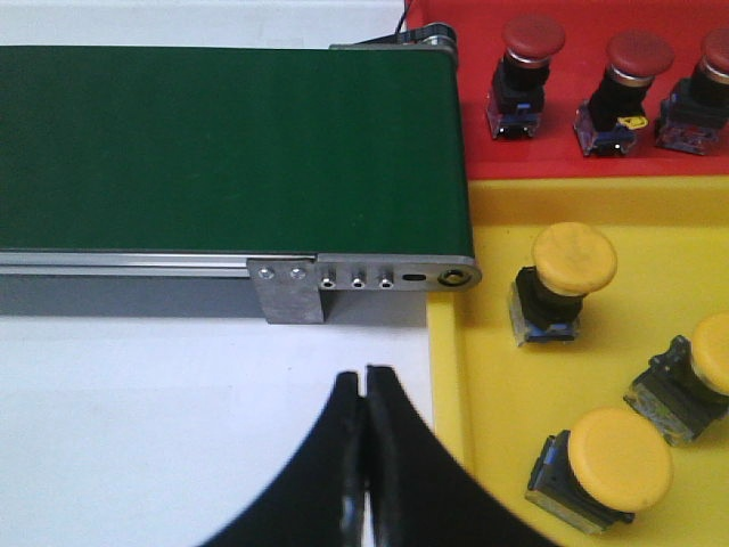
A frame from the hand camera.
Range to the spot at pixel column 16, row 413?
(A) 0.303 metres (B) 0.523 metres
A
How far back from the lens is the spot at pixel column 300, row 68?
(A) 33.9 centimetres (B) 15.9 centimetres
A
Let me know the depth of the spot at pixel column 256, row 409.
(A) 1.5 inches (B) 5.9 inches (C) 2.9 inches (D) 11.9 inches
D
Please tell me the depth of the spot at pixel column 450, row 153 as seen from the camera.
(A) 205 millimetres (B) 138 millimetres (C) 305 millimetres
C
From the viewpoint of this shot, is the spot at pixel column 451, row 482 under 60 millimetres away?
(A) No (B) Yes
A
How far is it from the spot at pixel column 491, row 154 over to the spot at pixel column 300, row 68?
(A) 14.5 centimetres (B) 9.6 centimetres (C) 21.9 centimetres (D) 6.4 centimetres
A
